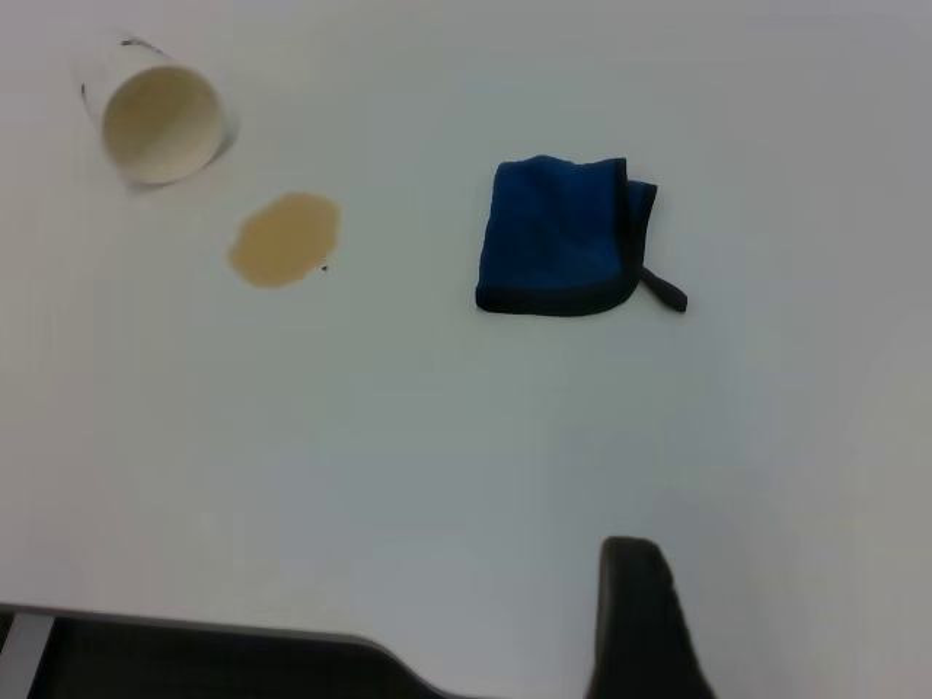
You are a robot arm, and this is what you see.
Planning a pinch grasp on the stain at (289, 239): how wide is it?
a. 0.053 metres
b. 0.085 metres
b
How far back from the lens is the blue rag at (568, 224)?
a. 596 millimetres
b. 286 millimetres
a
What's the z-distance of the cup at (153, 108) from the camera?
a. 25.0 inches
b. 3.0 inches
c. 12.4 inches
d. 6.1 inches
a
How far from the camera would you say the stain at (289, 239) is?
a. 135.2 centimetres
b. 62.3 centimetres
b
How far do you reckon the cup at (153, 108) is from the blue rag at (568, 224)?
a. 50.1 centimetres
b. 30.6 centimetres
b
